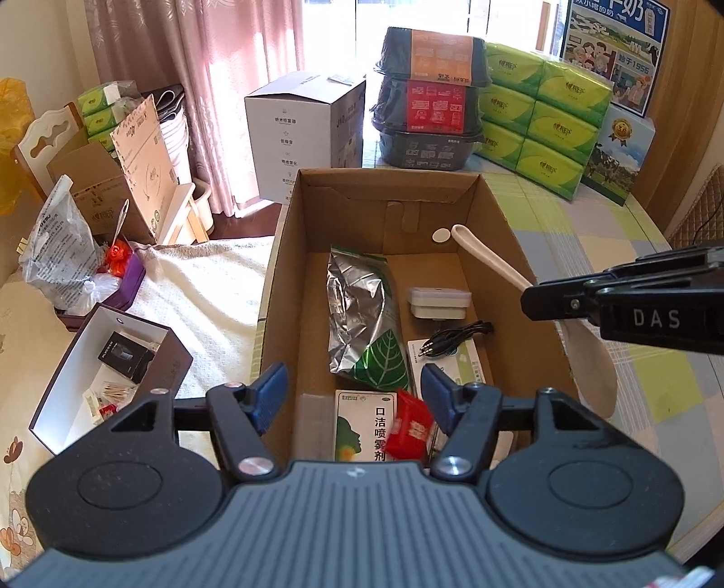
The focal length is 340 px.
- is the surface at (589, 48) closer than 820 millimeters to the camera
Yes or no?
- yes
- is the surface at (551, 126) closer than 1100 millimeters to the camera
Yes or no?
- yes
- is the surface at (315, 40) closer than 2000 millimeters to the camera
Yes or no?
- yes
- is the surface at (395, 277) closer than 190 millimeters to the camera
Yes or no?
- no
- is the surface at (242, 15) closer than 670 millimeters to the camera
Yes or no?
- no
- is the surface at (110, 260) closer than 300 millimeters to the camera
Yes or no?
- no
